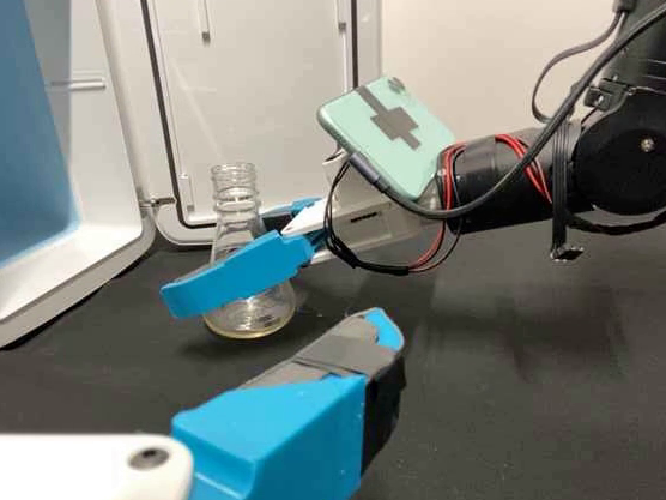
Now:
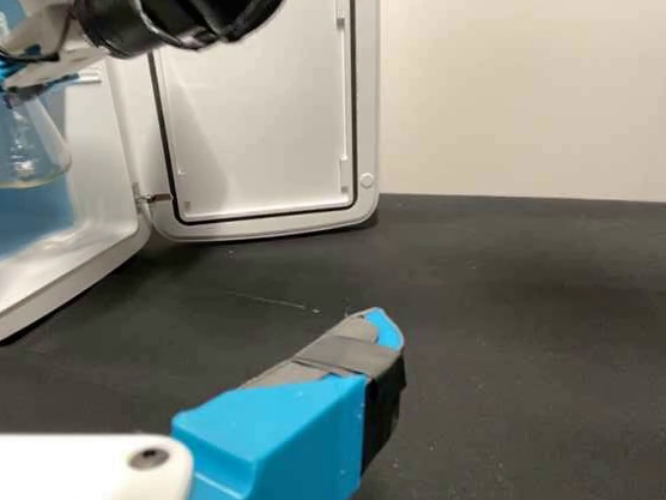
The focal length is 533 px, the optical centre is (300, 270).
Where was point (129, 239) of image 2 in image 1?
[134, 242]
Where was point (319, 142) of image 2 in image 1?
[321, 144]
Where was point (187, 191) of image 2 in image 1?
[191, 194]
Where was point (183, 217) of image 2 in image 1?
[187, 221]
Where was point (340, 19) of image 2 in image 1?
[342, 23]
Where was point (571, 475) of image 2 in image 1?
[575, 475]
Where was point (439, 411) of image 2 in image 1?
[442, 412]
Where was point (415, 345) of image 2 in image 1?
[418, 347]
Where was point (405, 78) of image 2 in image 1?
[407, 80]
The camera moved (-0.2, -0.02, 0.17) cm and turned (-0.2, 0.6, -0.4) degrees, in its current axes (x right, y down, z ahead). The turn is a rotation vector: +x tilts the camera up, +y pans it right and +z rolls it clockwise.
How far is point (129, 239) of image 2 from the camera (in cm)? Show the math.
Same point in image 1: (134, 242)
Lens distortion: small
With the camera's turn undone = (134, 242) rotated by (0.2, -0.6, 0.4) degrees = (128, 239)
Disparity in x = 128 - 129 = -1 px, too small to triangulate
Depth ~ 59.0 cm
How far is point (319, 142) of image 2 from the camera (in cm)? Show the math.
Same point in image 1: (321, 144)
Lens distortion: small
With the camera's turn undone = (321, 144) rotated by (0.2, -0.6, 0.4) degrees = (316, 142)
Disparity in x = 316 - 319 = -3 px, too small to triangulate
Depth ~ 59.8 cm
